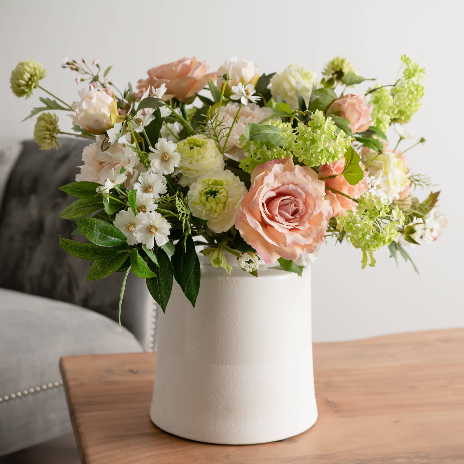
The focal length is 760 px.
Q: The green leaf at pixel x=161, y=280 from the flower arrangement at pixel x=234, y=169, distance?
A: 16.2 cm
Q: Depth of the flower arrangement from the viewer?
A: 87.9 cm
Q: How far is the green viburnum flower at pixel x=371, y=224 located from the peach rose at pixel x=283, y=210?
A: 9.5 cm
